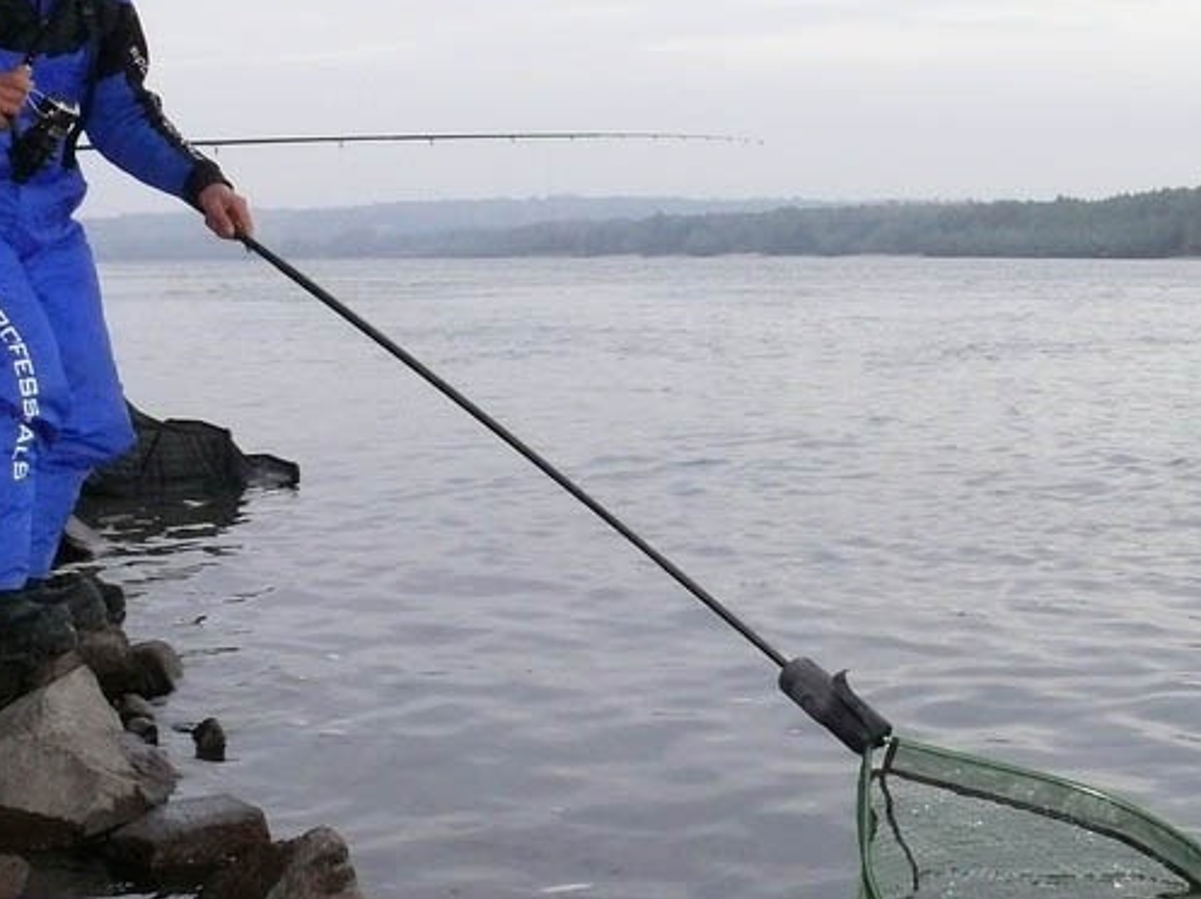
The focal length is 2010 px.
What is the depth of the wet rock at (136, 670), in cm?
746.5
